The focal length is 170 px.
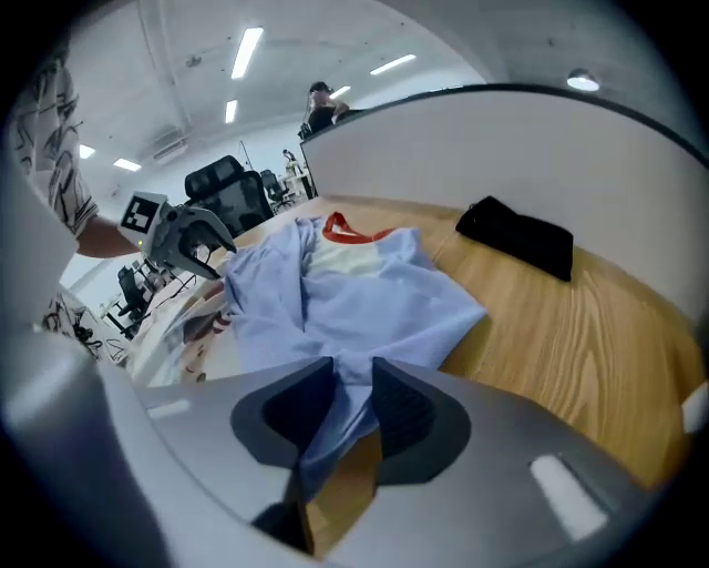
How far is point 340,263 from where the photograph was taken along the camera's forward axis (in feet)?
0.782

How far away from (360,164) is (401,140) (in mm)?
161

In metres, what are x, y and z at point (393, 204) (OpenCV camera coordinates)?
(0.102, -0.184, 0.405)

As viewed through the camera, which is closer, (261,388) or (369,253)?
(261,388)

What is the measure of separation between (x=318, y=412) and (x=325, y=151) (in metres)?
0.692

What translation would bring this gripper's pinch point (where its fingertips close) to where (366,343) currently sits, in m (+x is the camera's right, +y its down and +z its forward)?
(0.017, 0.002, 0.026)

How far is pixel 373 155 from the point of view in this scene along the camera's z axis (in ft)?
1.294

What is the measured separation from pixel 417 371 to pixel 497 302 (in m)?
0.132

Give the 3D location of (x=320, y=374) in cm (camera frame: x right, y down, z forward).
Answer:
(-2.0, 5.9, 9.1)

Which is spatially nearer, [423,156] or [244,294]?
[244,294]

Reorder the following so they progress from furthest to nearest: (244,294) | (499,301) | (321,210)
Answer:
(321,210), (244,294), (499,301)

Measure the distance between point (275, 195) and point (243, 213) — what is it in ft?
13.239

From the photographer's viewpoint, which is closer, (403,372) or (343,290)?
(403,372)

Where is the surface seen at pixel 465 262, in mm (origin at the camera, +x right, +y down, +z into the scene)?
(147, -18, 196)

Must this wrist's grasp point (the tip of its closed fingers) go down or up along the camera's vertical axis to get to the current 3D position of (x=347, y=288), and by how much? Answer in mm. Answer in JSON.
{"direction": "up", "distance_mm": 40}

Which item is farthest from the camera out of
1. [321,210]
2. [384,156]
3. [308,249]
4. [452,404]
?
[321,210]

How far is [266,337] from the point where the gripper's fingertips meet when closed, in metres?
0.091

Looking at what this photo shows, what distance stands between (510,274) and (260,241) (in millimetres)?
539

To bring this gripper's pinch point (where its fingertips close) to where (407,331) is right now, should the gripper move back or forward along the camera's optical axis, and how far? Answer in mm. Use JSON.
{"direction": "forward", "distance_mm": 26}

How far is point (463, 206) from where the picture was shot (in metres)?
0.304

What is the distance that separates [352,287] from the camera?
0.563 feet

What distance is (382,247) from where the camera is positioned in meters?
0.235

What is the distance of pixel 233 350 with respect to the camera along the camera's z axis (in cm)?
15.4

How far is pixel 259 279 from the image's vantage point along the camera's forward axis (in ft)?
0.709

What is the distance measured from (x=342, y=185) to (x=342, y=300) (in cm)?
53.3

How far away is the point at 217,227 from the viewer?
231 millimetres

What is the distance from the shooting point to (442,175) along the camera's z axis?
299 millimetres
